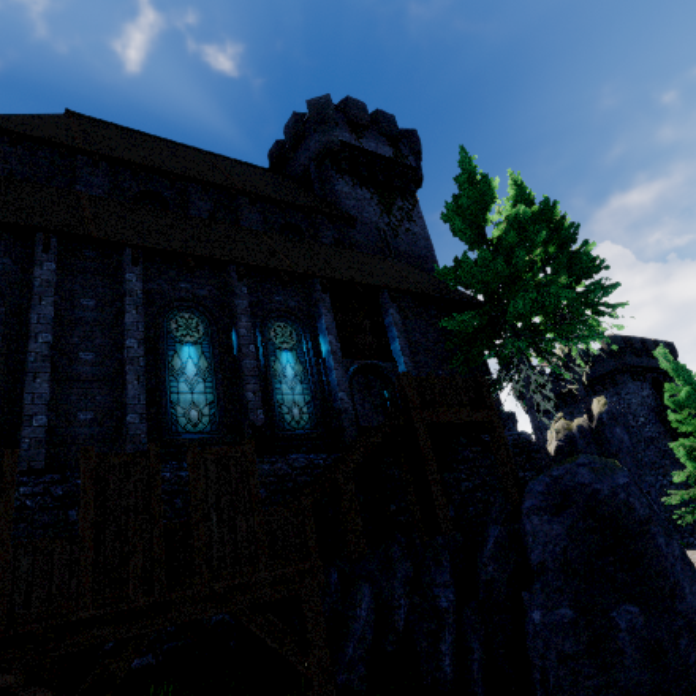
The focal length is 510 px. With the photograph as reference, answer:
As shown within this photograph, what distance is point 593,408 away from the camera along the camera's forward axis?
66.8 ft

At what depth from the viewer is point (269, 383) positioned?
1495 cm

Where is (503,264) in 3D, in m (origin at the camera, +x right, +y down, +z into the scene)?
(5.31, -2.86, 16.84)

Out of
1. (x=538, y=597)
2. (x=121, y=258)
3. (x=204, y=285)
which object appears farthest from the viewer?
(x=204, y=285)

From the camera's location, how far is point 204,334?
14570 mm

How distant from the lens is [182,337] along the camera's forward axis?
14163 millimetres

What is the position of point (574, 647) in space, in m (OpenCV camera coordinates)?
(5.47, 7.13, 12.36)

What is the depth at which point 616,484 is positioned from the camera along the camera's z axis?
518 inches

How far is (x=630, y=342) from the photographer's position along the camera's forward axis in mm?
42827

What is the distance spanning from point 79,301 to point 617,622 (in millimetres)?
15266

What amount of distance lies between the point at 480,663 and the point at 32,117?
76.8 ft

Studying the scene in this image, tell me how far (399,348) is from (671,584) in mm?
10101

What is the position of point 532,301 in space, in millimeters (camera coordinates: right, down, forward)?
(6204, -1613, 16673)

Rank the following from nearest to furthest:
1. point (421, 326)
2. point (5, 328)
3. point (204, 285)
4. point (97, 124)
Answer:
point (5, 328), point (204, 285), point (421, 326), point (97, 124)

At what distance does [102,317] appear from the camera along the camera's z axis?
43.0 feet

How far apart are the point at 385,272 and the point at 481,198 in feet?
15.7

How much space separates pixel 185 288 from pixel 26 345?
429 cm

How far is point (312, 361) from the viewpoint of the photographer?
1610cm

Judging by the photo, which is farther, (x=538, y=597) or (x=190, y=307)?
(x=190, y=307)

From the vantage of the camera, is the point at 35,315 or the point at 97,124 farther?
the point at 97,124

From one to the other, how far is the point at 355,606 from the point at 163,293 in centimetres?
941

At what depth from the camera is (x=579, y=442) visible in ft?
61.8

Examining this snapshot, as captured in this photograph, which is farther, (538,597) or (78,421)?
(538,597)
